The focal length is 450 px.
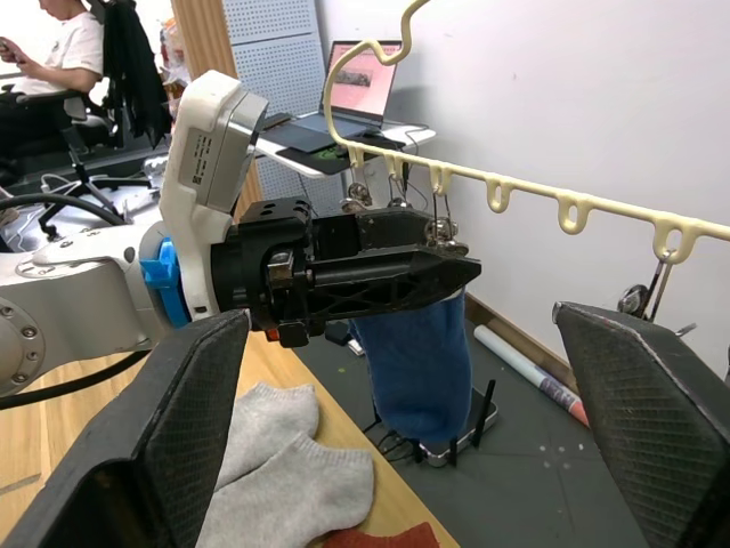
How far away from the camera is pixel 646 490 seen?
0.073 metres

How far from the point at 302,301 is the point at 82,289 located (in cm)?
9.9

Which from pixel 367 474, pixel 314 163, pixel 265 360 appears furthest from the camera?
pixel 314 163

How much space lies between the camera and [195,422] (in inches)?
2.87

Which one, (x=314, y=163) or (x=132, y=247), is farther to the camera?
(x=314, y=163)

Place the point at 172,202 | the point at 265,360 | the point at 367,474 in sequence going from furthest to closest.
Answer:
the point at 265,360, the point at 367,474, the point at 172,202

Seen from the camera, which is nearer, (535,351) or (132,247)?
(132,247)

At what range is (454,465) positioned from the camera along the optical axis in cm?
103.3

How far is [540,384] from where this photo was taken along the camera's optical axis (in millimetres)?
1156

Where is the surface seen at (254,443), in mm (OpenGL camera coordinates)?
(-98, -153, -392)

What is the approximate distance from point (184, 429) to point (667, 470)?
0.075 metres

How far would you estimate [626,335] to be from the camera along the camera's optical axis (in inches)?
3.12

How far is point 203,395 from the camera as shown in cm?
7.7

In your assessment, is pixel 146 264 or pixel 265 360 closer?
pixel 146 264

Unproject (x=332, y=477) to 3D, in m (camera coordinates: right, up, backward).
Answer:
(-0.026, -0.168, -0.359)

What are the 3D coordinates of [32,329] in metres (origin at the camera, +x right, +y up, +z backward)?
(-0.148, -0.026, -0.195)

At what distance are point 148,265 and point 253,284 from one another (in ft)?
0.166

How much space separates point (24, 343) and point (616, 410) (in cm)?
22.7

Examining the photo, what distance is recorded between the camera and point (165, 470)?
6.3 cm

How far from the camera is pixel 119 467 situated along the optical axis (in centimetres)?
5.7

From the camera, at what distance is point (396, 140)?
44.52 inches

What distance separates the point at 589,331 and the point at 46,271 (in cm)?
21.5

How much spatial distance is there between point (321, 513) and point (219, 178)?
0.909ft
